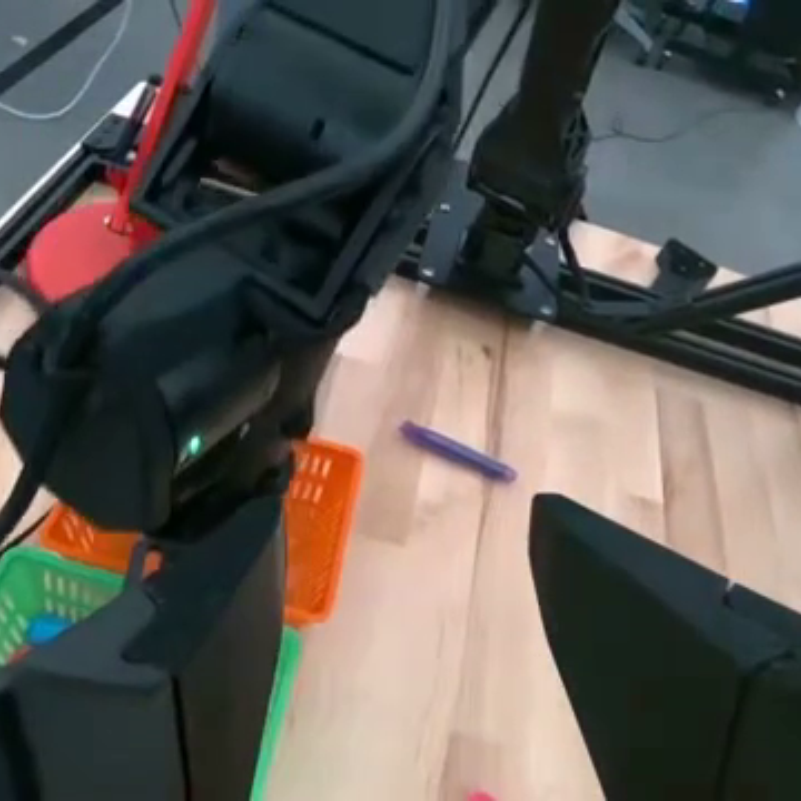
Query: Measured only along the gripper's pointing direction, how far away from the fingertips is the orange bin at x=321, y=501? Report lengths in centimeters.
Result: 30.7
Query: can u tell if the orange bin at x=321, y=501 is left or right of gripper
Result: left
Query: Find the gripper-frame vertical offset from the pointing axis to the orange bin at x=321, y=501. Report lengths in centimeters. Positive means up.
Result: -15.4
